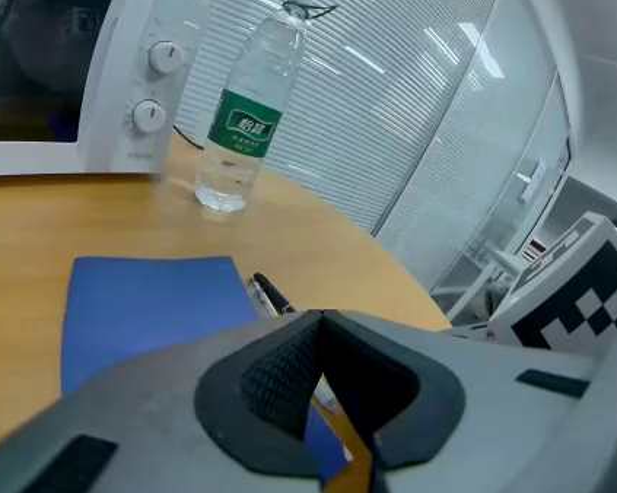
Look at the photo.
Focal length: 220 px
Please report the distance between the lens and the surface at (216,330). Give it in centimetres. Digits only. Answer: 16.8
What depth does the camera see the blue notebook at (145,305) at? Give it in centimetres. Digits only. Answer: 15.2
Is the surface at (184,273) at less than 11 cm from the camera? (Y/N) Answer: N.
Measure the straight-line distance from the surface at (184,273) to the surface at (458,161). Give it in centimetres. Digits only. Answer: 139.2
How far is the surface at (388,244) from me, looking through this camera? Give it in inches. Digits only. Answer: 50.0
